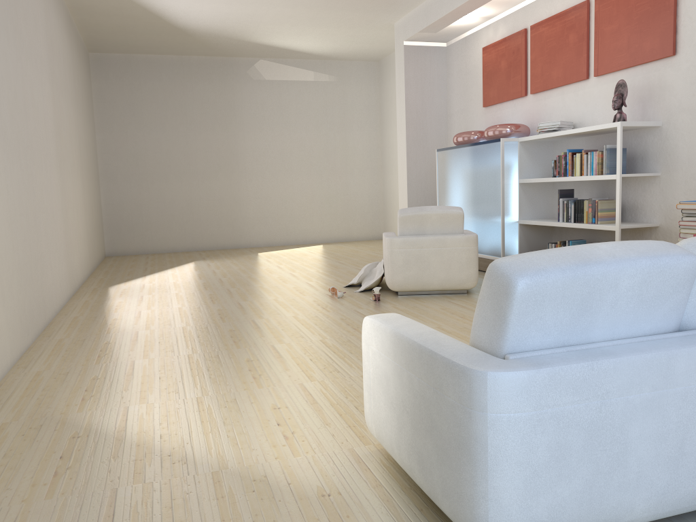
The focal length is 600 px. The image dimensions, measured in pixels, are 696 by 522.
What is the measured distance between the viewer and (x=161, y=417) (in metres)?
2.86

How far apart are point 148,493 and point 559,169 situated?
5.37m

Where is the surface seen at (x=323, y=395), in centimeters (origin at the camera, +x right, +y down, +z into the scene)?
(-12, 69, 309)

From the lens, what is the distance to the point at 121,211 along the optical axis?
1093 cm

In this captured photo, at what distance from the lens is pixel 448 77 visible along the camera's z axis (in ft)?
30.5

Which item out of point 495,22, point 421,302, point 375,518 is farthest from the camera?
point 495,22

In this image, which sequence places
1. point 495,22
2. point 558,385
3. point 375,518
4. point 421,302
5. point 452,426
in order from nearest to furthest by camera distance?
point 558,385, point 452,426, point 375,518, point 421,302, point 495,22

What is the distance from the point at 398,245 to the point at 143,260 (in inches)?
227

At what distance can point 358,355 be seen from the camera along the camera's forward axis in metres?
3.80

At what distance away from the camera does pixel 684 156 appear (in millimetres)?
5253

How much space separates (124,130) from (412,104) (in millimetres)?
5238

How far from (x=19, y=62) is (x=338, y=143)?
7732 mm

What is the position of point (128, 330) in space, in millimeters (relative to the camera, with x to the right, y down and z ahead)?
(-1738, 551, 4765)

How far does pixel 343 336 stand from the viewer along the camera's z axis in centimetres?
433

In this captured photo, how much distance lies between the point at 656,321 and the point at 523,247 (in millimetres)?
5325

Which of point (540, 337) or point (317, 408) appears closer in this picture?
point (540, 337)

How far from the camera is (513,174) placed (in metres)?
6.86

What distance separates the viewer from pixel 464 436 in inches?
63.5

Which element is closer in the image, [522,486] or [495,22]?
[522,486]

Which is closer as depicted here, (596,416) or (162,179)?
(596,416)

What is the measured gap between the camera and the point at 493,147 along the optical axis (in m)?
6.93

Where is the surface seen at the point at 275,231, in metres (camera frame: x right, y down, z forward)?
(-1.42, -0.58, 11.82)

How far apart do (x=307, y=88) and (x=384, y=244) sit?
22.1ft
